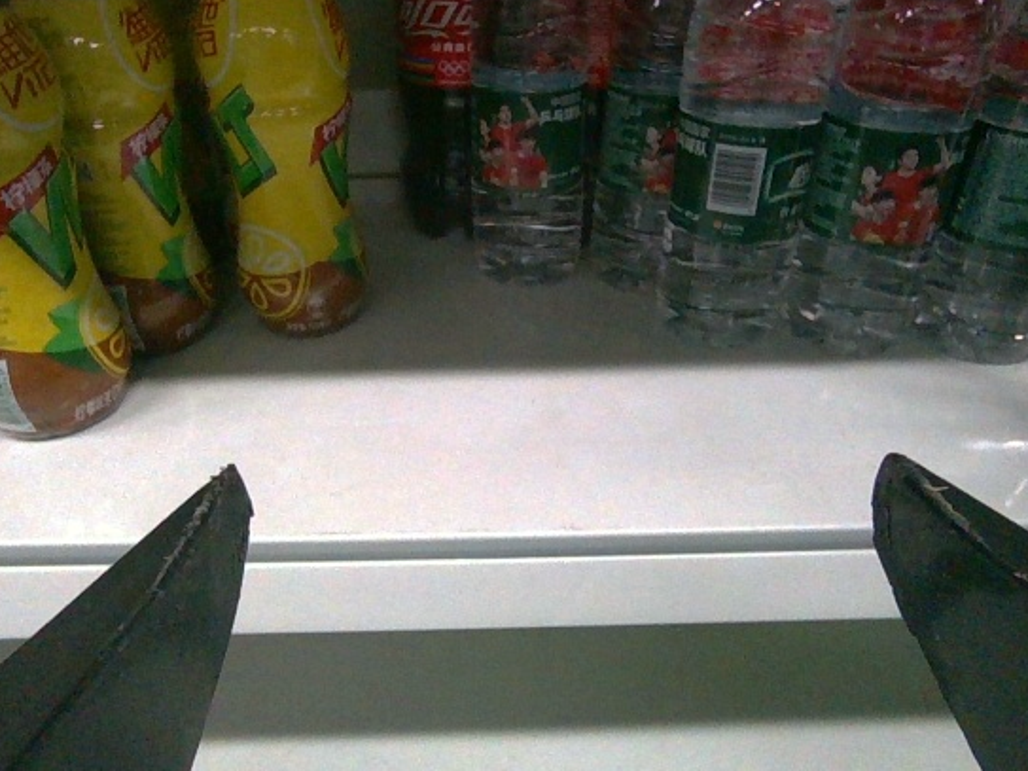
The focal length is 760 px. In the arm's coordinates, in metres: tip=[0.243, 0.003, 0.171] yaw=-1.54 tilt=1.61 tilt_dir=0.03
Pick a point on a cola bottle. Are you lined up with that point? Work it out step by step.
Cola bottle: pixel (434, 50)
Where the gripper would land, going straight down: below the image
Offset right in the image ≈ -0.040 m
Offset up in the image ≈ 0.388 m
Image right, in the arm's axes = (cos(yaw), sin(yaw)) = (cos(-1.54), sin(-1.54)) = (0.031, -1.000)
Image up, in the arm's axes = (-sin(yaw), cos(yaw)) = (1.000, 0.031)
Move = offset right * image right + offset up * image up = -0.040 * (0.031, -1.000) + 0.388 * (1.000, 0.031) = (0.387, 0.052) m
Goal = tip + move = (0.243, 0.003) + (0.387, 0.052) = (0.630, 0.055) m
Distance to move = sqrt(0.387^2 + 0.052^2) = 0.390 m
Lined up (within 0.02 m)? 0.390 >= 0.02, so no
